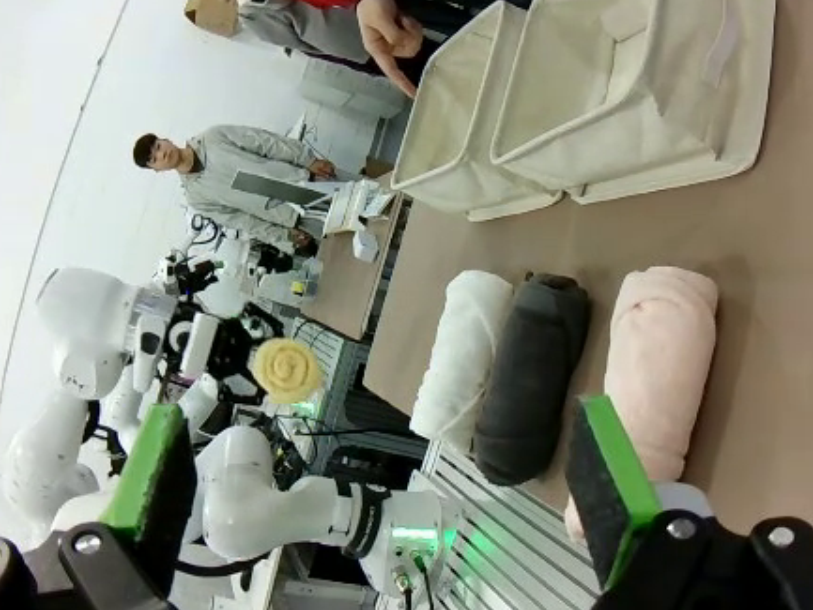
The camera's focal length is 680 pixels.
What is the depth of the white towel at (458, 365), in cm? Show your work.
True size ~ 20.3 cm
Endpoints: (438, 438), (485, 272)
Size in the image = sqrt((485 - 438)**2 + (438 - 272)**2) = 173 px
Distance from the camera = focal length * true size / size in the image = 680 * 20.3 / 173 = 79.8 cm
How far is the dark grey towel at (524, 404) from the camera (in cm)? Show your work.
True size ~ 20.8 cm
Endpoints: (503, 483), (559, 277)
Size in the image = sqrt((559 - 503)**2 + (483 - 277)**2) = 213 px
Distance from the camera = focal length * true size / size in the image = 680 * 20.8 / 213 = 66.4 cm
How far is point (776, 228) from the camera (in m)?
0.457
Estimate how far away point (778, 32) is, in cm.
50.4
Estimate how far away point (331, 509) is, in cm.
102.9
